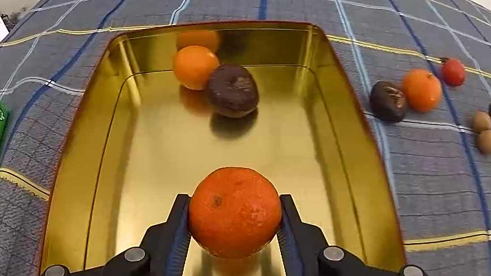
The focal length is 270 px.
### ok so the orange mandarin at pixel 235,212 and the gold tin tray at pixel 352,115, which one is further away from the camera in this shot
Probably the gold tin tray.

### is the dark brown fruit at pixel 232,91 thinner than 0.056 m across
Yes

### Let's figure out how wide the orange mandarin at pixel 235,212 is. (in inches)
1.4 in

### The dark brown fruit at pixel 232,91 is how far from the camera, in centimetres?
The camera is 19.4 cm from the dark brown fruit at pixel 232,91.

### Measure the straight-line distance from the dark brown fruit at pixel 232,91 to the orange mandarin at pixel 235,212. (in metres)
approx 0.115 m

